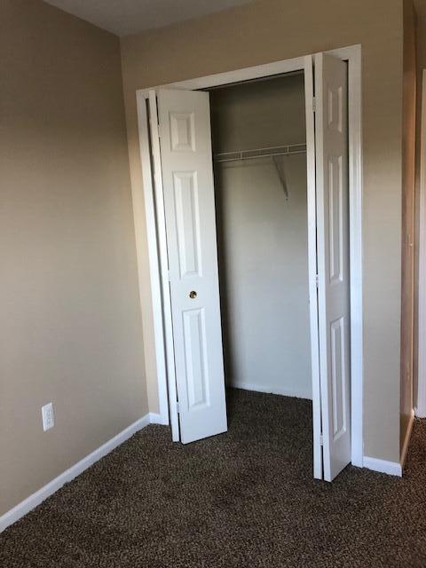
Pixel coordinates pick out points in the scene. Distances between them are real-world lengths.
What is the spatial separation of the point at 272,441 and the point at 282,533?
2.73ft

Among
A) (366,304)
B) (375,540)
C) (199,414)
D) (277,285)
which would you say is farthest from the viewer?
(277,285)

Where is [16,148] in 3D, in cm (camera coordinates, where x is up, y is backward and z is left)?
(66, -229, 96)

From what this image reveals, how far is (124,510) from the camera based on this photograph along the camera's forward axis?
2350mm

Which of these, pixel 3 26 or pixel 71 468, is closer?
pixel 3 26

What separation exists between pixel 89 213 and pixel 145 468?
1.52 m

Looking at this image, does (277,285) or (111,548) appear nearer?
(111,548)

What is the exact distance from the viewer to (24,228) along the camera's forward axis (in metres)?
2.33

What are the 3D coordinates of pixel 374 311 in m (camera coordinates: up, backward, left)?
(-0.14, -2.47, -0.85)

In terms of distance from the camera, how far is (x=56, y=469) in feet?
8.41

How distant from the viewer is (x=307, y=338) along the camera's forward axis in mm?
3545

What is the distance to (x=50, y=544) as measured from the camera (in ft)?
7.04

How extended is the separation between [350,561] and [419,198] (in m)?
2.07

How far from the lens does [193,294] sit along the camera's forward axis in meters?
2.91

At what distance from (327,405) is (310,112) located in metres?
1.48

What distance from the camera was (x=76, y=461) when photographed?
2703mm

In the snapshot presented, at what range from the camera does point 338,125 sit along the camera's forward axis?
2.39 metres

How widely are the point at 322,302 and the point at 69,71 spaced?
186cm

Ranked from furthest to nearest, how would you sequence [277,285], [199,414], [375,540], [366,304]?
[277,285] → [199,414] → [366,304] → [375,540]

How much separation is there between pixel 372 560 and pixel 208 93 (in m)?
2.55

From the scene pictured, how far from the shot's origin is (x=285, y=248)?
11.5ft

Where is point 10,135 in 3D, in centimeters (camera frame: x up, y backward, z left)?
(71, -226, 97)

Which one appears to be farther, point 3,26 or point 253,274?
point 253,274
